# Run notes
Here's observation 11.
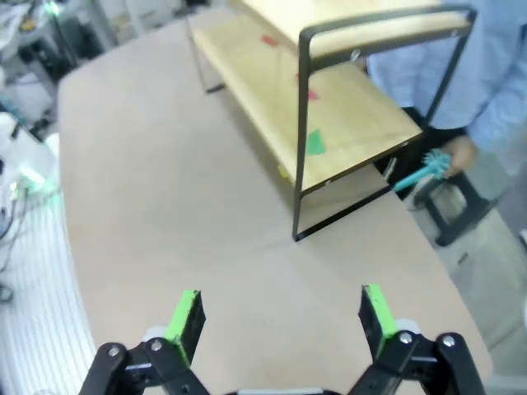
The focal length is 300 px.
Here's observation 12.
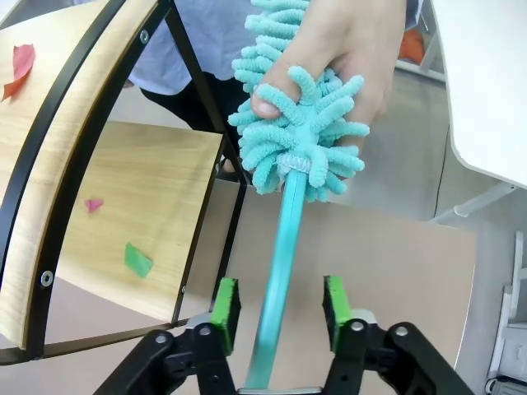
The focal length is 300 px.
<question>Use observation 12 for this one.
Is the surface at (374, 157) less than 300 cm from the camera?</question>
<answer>Yes.</answer>
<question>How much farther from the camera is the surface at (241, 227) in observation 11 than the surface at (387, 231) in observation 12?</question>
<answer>9.7 cm.</answer>
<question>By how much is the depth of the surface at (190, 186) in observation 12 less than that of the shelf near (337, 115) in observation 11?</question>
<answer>5.4 cm.</answer>
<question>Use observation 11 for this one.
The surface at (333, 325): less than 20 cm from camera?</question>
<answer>No.</answer>
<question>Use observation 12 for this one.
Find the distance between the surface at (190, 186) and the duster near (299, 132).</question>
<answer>18.8 cm.</answer>
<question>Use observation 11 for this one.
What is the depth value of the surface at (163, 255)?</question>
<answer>50.2 cm.</answer>
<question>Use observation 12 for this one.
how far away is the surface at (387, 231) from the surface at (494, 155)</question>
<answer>24.8 cm.</answer>
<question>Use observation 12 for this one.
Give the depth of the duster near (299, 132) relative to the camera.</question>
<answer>13.9 cm.</answer>
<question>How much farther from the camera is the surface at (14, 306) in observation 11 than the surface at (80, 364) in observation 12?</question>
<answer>19.1 cm.</answer>
